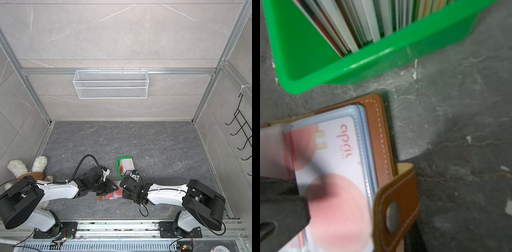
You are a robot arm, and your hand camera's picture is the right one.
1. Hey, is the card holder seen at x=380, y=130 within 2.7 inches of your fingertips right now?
Yes
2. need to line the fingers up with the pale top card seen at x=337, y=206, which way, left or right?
Left
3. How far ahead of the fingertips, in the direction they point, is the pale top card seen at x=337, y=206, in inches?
0.3 inches
